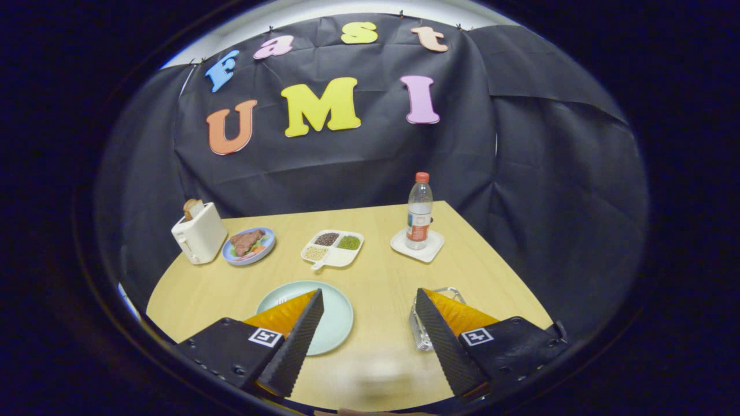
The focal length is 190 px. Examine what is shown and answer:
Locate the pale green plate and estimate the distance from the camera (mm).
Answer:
(338, 315), 303 mm

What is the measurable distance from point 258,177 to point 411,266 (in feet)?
2.708

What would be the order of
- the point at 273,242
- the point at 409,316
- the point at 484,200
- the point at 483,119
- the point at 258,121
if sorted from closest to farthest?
the point at 409,316
the point at 273,242
the point at 258,121
the point at 483,119
the point at 484,200

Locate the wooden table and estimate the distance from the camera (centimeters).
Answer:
(387,271), 43.7 centimeters

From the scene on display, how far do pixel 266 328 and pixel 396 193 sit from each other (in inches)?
35.77

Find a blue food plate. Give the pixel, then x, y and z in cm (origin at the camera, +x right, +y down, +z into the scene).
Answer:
(249,245), at (-39.9, 11.7, 48.5)

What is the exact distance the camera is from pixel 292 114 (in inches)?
27.01

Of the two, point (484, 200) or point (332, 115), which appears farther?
point (484, 200)

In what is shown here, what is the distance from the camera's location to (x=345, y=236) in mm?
572

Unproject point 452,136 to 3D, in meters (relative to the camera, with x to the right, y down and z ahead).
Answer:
(0.391, -0.449, 0.813)

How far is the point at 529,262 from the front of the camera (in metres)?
0.680

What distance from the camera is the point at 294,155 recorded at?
0.776 metres

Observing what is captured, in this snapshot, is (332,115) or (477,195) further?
(477,195)

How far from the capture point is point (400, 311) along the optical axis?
12.52 inches

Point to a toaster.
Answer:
(199, 234)

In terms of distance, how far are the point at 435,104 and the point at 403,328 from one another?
3.298ft

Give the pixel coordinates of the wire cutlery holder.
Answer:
(421, 329)

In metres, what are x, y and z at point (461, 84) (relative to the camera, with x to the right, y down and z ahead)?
(0.454, -0.779, 0.657)

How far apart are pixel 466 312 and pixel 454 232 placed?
512 millimetres

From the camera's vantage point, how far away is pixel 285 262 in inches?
18.36

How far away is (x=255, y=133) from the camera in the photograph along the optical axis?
2.227 feet

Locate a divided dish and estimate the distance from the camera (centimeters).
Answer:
(332,248), 50.9 centimeters

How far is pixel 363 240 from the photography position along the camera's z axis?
541 millimetres
